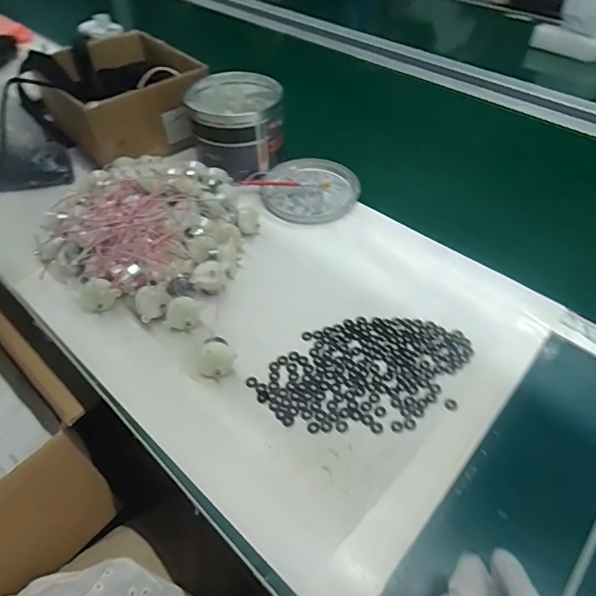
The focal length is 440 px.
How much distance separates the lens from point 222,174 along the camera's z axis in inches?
23.11

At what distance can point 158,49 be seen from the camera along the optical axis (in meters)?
0.726

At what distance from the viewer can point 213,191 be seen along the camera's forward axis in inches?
21.96

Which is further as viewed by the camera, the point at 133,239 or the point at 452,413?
the point at 133,239

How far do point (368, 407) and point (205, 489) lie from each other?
15.1 centimetres

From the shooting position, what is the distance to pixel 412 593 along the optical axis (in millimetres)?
300

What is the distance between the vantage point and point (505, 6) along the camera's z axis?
1.095m

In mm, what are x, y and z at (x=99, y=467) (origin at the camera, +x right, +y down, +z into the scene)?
(-215, 183, 475)

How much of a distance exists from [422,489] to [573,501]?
0.113m

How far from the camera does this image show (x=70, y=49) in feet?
2.177

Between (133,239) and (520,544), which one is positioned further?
(133,239)

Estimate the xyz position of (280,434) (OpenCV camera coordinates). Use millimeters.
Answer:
(-15, 116, 373)

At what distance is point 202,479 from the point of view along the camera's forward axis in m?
0.346

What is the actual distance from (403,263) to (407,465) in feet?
0.776

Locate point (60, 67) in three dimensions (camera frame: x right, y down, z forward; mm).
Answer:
(-346, -336, 641)

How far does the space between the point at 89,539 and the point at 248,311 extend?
11.87 inches

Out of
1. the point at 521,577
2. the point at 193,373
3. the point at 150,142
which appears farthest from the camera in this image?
the point at 150,142

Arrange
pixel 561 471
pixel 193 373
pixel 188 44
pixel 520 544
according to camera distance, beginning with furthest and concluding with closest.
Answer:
pixel 188 44, pixel 193 373, pixel 561 471, pixel 520 544

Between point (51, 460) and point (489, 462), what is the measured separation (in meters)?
0.404

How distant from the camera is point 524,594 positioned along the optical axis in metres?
0.262

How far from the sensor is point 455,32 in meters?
1.513

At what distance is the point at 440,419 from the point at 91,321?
35.9cm

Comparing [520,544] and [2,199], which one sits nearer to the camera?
[520,544]
